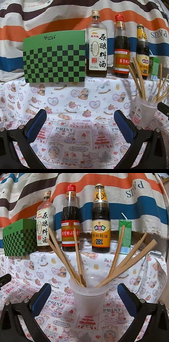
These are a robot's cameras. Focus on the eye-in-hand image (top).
Any idea how far the green checkered box at [54, 57] is from the chopsticks at [141, 82]?
Answer: 0.236 meters
Which one is closer up, the cooking wine bottle at [97, 52] or the chopsticks at [141, 82]?
Answer: the chopsticks
Report the depth value at the point at [67, 80].
Answer: 0.198 meters
What distance separates the point at [120, 55] from the camera?
Answer: 0.245 meters
i need the depth for the green checkered box at [54, 57]
Answer: 0.176 meters
Along the viewing direction, how far away is the point at [137, 69]?
Answer: 0.172 meters
What's nearer the camera in this picture, the point at [96, 45] or the point at [125, 122]?
Answer: the point at [125, 122]
